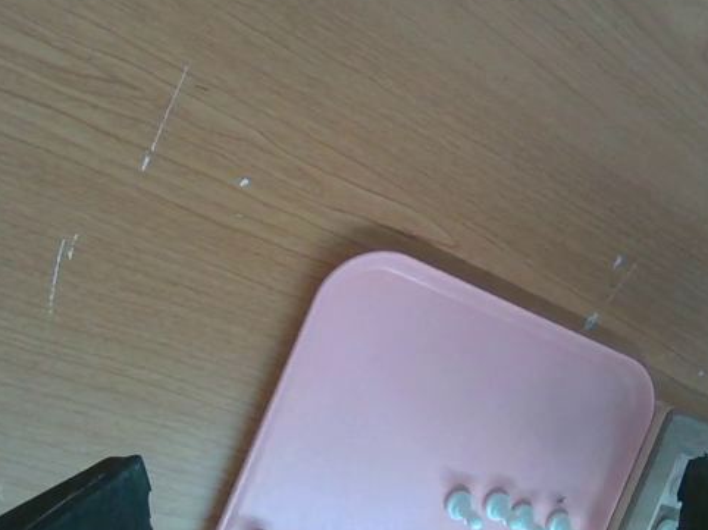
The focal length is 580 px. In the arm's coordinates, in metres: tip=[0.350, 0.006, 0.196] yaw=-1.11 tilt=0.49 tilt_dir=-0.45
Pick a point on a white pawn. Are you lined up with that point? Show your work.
White pawn: at (460, 504)
Spot straight below the gripper: (259, 311)
Error right in the image ≈ 0.100 m
Error up in the image ≈ -0.112 m
Image right, in the arm's axes = (cos(yaw), sin(yaw)) = (cos(-1.11), sin(-1.11)) = (0.445, -0.896)
Image up, in the arm's axes = (-sin(yaw), cos(yaw)) = (0.896, 0.445)
Move = error right × image right + error up × image up = 0.100 × (0.445, -0.896) + (-0.112) × (0.896, 0.445) = (-0.056, -0.139) m
Target = tip + move = (0.350, 0.006) + (-0.056, -0.139) = (0.294, -0.133) m
Distance to move = √((-0.056)² + (-0.139)²) = 0.150 m
Lined up (within 0.02 m)? 0.150 ≥ 0.02, so no
